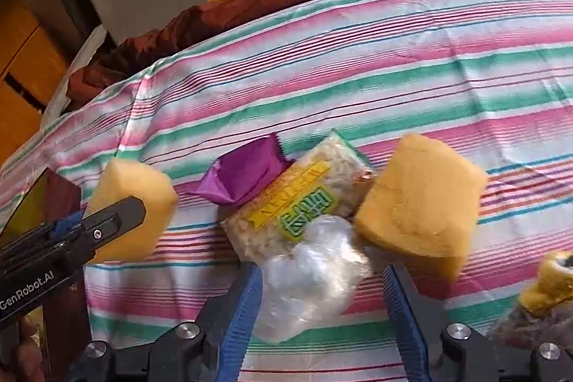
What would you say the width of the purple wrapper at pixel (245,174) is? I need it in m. 0.032 metres
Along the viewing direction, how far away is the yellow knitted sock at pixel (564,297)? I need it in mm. 95 millimetres
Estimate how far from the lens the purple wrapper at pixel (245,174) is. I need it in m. 0.186 metres
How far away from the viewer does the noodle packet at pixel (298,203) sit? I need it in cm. 19.0 centimetres
